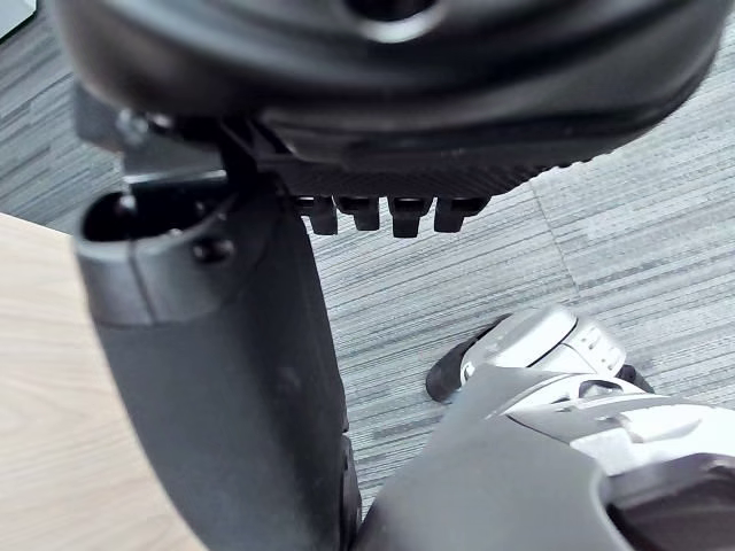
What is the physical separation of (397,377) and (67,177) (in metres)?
0.992

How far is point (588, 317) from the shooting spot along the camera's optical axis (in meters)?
0.532

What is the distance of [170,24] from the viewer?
3.8 cm

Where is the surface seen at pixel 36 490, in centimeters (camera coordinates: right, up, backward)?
(-30.3, -19.2, -30.1)

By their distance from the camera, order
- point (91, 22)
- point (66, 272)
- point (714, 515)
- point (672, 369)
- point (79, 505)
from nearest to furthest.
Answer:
1. point (91, 22)
2. point (714, 515)
3. point (79, 505)
4. point (66, 272)
5. point (672, 369)

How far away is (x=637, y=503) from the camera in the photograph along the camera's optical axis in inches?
2.79

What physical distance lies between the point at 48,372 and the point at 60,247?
0.143 meters

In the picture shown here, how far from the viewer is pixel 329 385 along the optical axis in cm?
7.1

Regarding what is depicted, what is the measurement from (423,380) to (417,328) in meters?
0.087

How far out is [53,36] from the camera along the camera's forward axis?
3.391 feet

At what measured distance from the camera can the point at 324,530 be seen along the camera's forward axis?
6.9 centimetres

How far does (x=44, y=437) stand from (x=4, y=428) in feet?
0.118

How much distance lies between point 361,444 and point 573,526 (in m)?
0.584

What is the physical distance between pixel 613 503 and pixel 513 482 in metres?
0.021

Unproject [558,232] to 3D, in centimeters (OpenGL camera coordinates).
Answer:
(30.0, 7.3, -56.4)

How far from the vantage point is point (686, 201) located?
52.2 centimetres

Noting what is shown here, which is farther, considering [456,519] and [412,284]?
[412,284]

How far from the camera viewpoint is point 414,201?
99mm

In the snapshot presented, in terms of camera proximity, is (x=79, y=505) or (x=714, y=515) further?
(x=79, y=505)

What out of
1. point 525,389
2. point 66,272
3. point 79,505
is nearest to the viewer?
point 525,389

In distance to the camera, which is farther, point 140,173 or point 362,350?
point 362,350

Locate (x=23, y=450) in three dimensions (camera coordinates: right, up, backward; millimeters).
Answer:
(-315, -156, -303)

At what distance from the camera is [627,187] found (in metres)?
0.547
